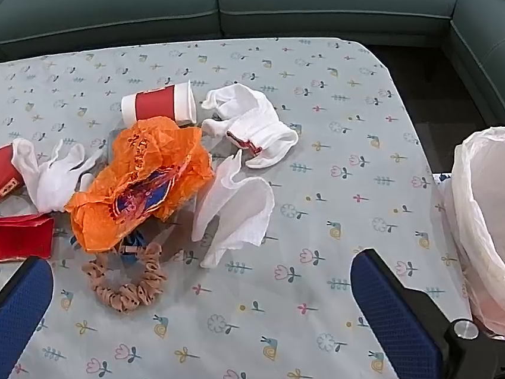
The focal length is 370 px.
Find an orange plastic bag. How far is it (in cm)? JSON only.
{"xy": [159, 167], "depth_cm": 34.9}
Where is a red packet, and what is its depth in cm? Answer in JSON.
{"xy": [17, 237], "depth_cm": 35.9}
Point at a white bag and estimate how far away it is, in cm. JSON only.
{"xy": [499, 205], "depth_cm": 41.0}
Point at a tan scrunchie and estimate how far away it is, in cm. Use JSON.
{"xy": [129, 296], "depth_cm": 30.2}
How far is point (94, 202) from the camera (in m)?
0.324
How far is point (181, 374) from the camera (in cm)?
26.4
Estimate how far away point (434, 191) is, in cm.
34.6
